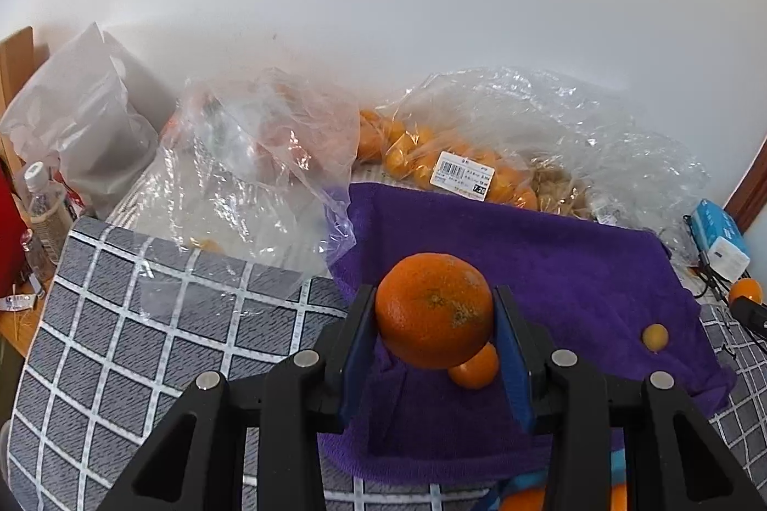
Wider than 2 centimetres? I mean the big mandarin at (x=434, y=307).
yes

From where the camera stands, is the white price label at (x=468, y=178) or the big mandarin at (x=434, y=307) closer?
Looks like the big mandarin.

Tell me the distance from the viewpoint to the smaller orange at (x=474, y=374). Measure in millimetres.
It's about 179 millimetres away.

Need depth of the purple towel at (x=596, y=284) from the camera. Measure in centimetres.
Roughly 29.7 centimetres from the viewpoint.

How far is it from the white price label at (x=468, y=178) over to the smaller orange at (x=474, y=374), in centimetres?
I'd say 19.8 centimetres.

